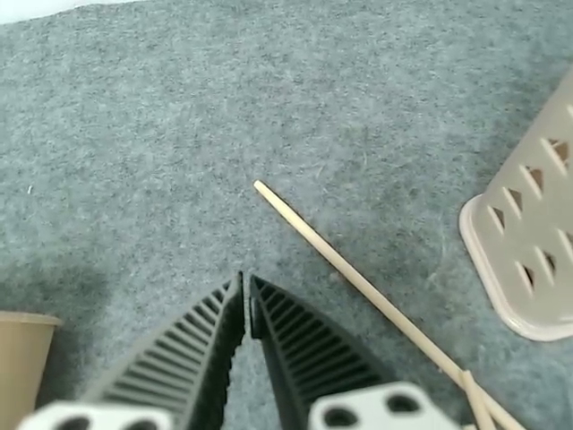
1. Is distance camera to the basket at pixel <528, 242> smaller than 210 mm? Write 1 for yes and 0 for no.
1
2. How far into the scene is pixel <65, 31>, counting from the camera? (Unit: millimeters) No need to be exact.
roughly 236 mm
3. Depth estimate for pixel <193, 50>, please. (Unit: millimeters) No need to be exact.
roughly 227 mm
4. How far is pixel <197, 102> from me, looking through this camera? (Unit: millimeters) No need to be exact.
roughly 216 mm
5. For the log: distance between pixel <197, 102> and the basket at pixel <528, 242>? (Unit: millimeters) No need to be exact.
roughly 165 mm
6. What's the depth to pixel <386, 322>? (Unit: millimeters) No need to be exact.
roughly 176 mm
7. pixel <320, 327> or pixel <21, 130> nearer to camera
pixel <320, 327>
8. Please determine how far apart pixel <65, 31> and pixel <382, 270> are. (Unit: millimeters) No need to be exact.
roughly 221 mm
